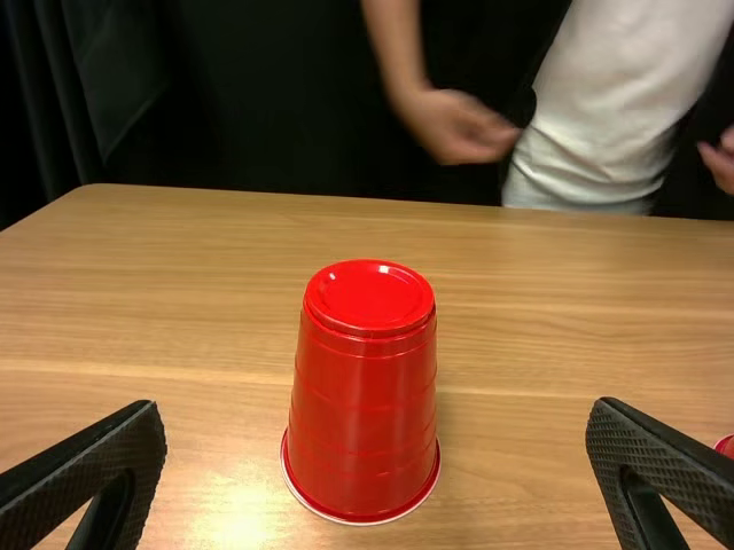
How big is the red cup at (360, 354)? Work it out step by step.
True size ≈ 13.6 cm
Edges: (360, 260), (360, 524)
Apparent size = 524 - 260 = 264 px
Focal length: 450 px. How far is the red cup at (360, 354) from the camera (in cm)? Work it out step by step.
Depth = focal length · true size / apparent size = 450 · 13.6 / 264 = 23.2 cm
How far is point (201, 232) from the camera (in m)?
0.500
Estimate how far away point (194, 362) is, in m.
0.324
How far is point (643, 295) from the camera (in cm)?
43.8
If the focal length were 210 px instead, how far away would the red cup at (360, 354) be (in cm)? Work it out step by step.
Depth = focal length · true size / apparent size = 210 · 13.6 / 264 = 10.8 cm
